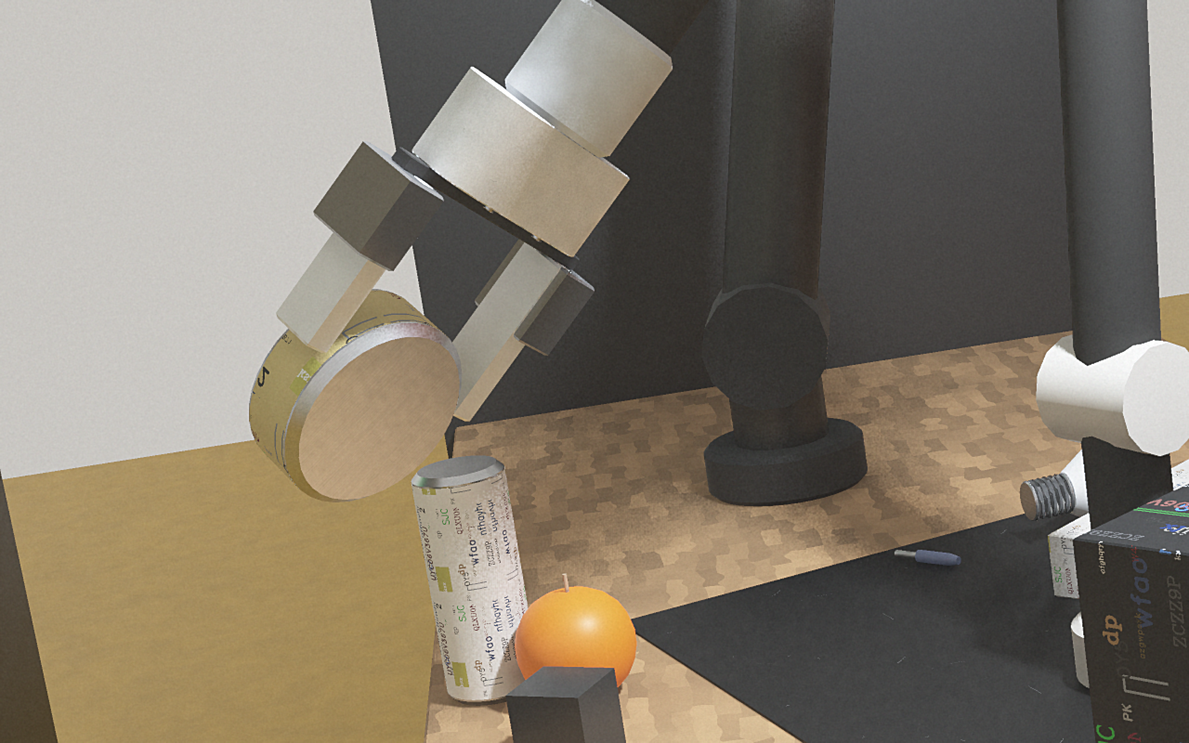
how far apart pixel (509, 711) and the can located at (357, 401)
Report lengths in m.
0.33 meters
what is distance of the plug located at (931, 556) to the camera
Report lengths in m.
1.44 meters
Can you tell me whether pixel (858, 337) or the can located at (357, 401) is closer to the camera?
the can located at (357, 401)
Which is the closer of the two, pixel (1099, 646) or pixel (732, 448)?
pixel (1099, 646)
